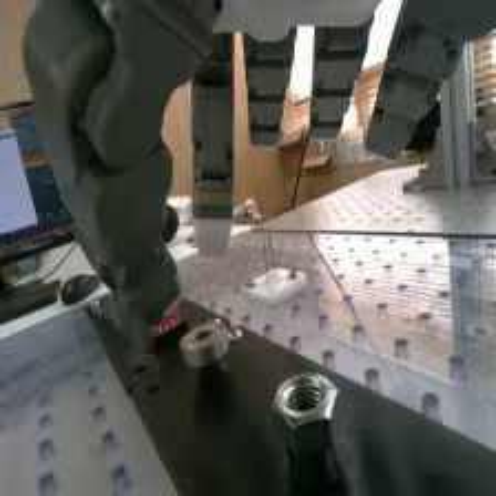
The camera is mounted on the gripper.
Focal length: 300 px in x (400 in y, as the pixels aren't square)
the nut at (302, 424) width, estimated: 1.7 cm
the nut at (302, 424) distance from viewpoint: 8.4 cm
